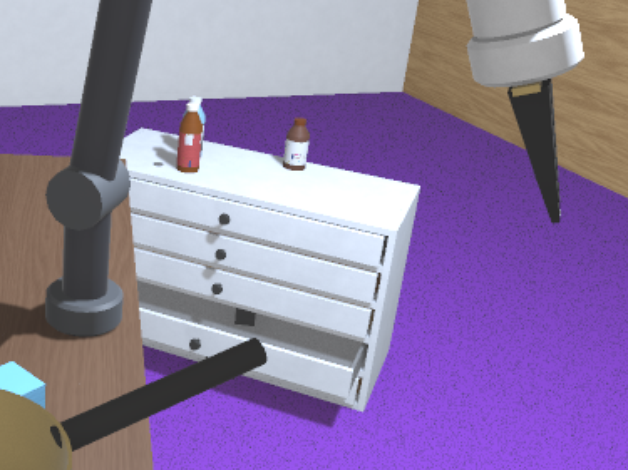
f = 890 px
(1) Could you estimate how far the surface at x=391, y=208 is from the camera? Tell me briefly.
Solution: 2.13 meters.
(2) Could you estimate how far the surface at x=518, y=370 is from the camera? Tell me briefly.
Solution: 2.49 meters.
(3) Could you estimate how far the surface at x=7, y=462 is from the camera? Tell me briefly.
Solution: 0.65 meters.
